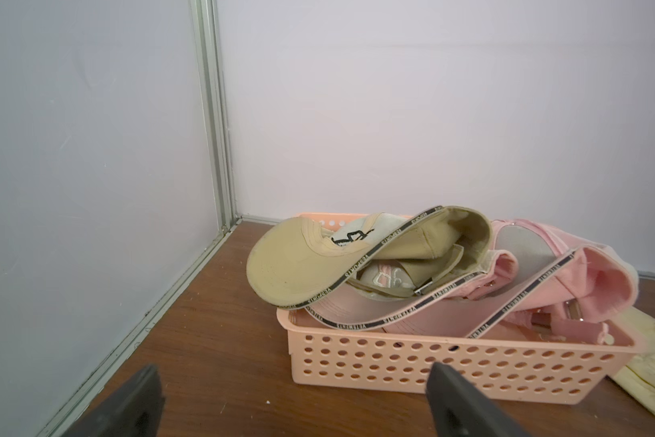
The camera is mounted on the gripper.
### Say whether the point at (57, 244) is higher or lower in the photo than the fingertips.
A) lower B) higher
B) higher

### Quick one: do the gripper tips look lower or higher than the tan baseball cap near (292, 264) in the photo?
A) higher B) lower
B) lower

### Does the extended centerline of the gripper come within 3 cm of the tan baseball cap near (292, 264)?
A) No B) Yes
A) No

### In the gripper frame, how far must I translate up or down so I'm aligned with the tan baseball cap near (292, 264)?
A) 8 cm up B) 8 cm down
B) 8 cm down

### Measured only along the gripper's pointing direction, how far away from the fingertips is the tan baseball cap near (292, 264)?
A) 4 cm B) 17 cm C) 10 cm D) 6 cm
B) 17 cm

